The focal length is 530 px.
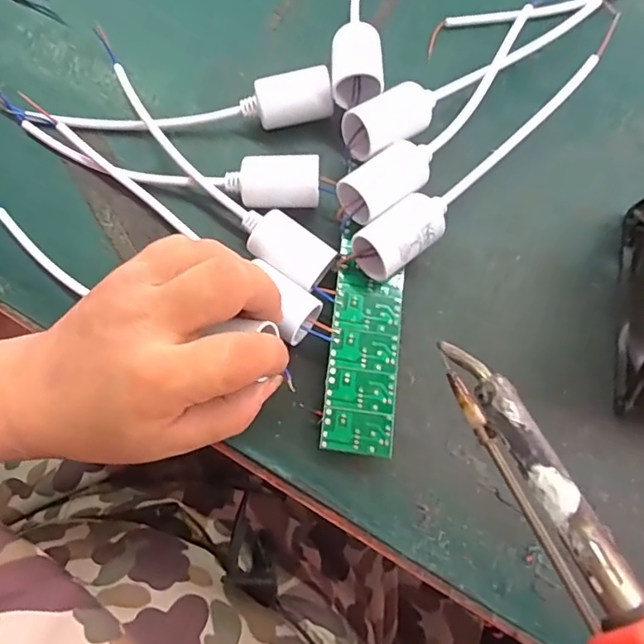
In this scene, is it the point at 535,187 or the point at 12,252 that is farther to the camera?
the point at 535,187

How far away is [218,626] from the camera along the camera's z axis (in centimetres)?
27.6

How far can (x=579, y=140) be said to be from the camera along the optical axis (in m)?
0.334

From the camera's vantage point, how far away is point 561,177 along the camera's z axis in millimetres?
327

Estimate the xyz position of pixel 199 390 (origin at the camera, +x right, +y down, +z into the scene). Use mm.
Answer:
(-49, 26, 207)

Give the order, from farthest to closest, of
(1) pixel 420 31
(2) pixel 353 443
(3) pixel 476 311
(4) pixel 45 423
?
1. (1) pixel 420 31
2. (3) pixel 476 311
3. (2) pixel 353 443
4. (4) pixel 45 423

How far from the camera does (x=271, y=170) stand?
0.284m

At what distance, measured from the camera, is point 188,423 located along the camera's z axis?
0.774ft

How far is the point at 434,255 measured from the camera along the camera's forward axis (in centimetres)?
31.4

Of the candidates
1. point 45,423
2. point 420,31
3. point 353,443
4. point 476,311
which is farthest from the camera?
point 420,31

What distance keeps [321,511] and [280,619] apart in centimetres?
7.8

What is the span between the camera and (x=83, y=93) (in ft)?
1.019

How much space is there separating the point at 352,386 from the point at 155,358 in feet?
0.360

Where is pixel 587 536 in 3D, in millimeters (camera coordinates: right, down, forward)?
(81, 66, 176)

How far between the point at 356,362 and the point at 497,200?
13.4cm

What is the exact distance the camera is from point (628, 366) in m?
0.300

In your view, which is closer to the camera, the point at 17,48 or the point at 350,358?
the point at 350,358

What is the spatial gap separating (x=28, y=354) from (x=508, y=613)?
0.847ft

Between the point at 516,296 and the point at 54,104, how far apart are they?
0.295 meters

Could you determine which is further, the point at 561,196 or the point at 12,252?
the point at 561,196

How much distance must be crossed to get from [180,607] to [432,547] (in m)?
0.132

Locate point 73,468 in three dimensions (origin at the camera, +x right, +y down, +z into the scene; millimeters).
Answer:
(-184, 108, 385)

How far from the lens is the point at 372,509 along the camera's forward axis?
28.2 centimetres
